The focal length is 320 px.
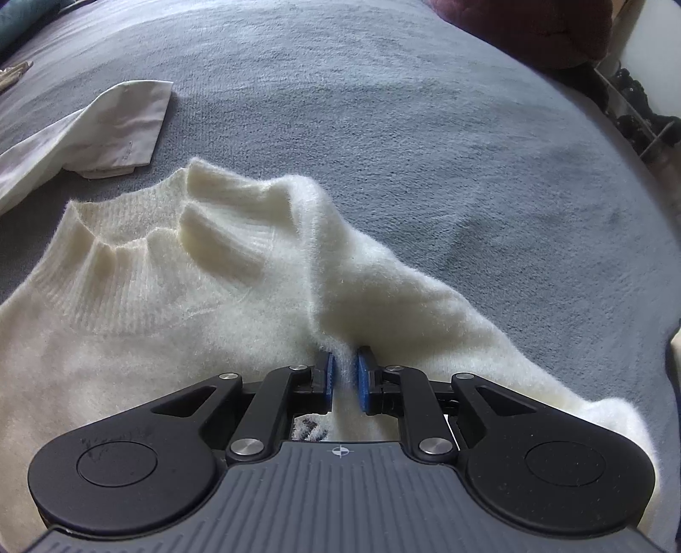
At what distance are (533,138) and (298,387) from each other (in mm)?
348

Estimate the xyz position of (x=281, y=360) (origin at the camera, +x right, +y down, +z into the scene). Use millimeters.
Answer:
(-26, 34, 129)

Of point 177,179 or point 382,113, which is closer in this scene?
point 177,179

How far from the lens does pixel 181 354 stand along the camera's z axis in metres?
0.123

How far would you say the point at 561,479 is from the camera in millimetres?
42

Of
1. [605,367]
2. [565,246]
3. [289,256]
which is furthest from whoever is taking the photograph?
[565,246]

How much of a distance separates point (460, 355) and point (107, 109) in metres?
0.296

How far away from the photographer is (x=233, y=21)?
295 millimetres

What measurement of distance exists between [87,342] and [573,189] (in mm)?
415

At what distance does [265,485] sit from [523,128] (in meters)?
0.383

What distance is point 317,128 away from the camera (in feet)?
0.714

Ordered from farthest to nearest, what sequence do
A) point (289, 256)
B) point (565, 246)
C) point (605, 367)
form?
point (565, 246) → point (605, 367) → point (289, 256)

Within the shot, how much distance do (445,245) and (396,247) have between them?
0.033 meters

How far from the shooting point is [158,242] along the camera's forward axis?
0.137m

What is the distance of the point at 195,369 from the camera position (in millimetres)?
122

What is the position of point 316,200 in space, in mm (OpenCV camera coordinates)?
(-13, -37, 145)

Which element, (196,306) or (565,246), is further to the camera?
(565,246)

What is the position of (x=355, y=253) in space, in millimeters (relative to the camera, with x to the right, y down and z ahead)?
(5, -11, 135)

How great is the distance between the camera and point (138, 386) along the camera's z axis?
0.380 ft

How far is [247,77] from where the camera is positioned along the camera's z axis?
0.772ft

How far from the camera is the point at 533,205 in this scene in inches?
9.06

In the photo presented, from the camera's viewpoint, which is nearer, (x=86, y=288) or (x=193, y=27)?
(x=86, y=288)

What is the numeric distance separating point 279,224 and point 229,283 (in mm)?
39
